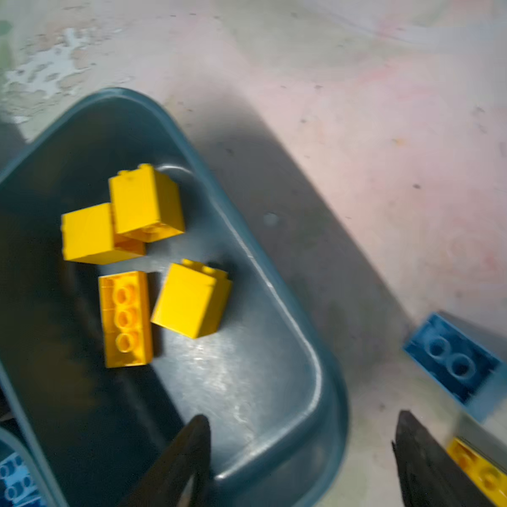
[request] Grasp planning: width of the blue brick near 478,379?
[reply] approx. 3.1 centimetres
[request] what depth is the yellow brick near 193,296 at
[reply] approx. 18.2 centimetres
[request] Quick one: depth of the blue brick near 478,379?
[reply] approx. 16.3 centimetres
